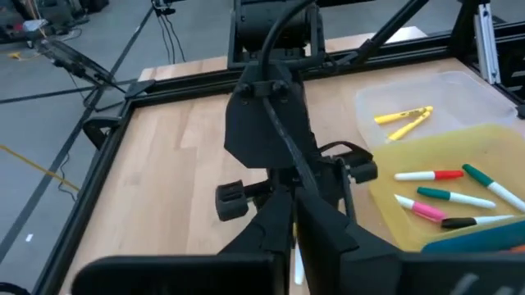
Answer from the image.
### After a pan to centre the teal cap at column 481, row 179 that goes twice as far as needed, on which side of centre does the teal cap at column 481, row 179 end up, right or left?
left

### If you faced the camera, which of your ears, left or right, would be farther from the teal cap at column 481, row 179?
right

